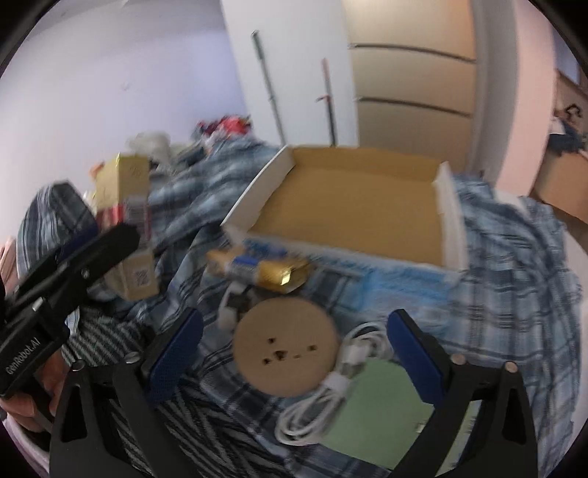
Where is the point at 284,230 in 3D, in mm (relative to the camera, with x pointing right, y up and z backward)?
(-9, 18, -259)

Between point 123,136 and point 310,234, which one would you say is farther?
point 123,136

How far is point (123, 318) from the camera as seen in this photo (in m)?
0.190

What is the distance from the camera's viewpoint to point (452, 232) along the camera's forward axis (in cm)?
19.0

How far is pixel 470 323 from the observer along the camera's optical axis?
148 mm

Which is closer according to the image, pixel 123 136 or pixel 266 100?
pixel 266 100

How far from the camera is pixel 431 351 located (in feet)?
0.221

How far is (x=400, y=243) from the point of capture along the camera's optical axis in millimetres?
217

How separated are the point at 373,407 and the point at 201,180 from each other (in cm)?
36.5

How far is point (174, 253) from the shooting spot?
0.258 m

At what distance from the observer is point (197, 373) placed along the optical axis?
0.146m

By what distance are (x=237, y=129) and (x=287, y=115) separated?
1367 mm

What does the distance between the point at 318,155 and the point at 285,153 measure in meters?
0.049

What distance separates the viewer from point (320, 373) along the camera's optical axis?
0.141 m

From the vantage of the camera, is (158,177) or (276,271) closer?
(276,271)

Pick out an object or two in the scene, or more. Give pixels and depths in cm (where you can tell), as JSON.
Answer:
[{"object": "plaid cloth", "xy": [515, 276]}, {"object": "coiled white cable", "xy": [330, 389]}, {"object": "round cardboard disc", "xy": [287, 346], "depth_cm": 15.4}, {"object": "open cardboard box", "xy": [352, 213], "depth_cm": 25.9}]

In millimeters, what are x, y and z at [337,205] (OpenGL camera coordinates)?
(55, 49, -272)

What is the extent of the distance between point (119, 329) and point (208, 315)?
0.305 feet
